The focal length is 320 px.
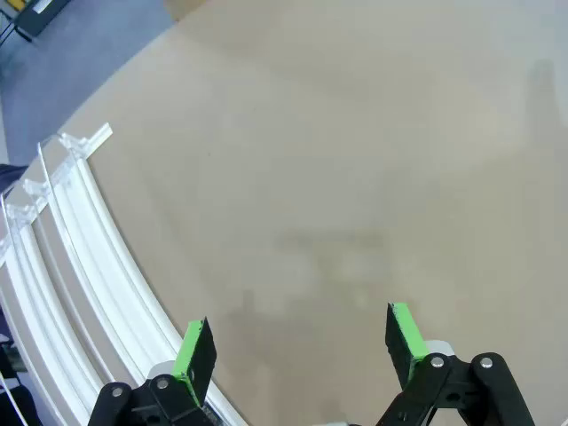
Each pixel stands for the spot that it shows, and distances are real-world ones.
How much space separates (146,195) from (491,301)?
0.314 metres

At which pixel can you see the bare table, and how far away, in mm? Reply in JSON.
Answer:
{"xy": [356, 134], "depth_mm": 255}

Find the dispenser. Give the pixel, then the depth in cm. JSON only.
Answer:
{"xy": [83, 258], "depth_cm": 27.2}

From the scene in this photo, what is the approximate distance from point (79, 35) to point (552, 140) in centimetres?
205.1

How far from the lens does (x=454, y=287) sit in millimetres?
230

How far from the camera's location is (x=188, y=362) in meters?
0.101

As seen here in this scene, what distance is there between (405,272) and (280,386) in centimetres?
13.5

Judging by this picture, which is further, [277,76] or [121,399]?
[277,76]

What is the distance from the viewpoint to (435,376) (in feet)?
0.278

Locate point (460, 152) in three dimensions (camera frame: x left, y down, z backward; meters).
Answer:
(-0.144, -0.066, -0.242)

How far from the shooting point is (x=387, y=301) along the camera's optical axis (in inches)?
9.28

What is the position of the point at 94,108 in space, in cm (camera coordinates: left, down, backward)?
(22.2, -13.7, -29.9)

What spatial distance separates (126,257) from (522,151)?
0.374 meters

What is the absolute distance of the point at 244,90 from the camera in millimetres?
274

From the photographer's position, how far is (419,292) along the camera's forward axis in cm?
23.3

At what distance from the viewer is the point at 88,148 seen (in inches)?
11.40

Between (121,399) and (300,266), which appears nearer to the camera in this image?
(121,399)

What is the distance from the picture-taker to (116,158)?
284mm

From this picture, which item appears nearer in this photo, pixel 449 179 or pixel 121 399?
pixel 121 399
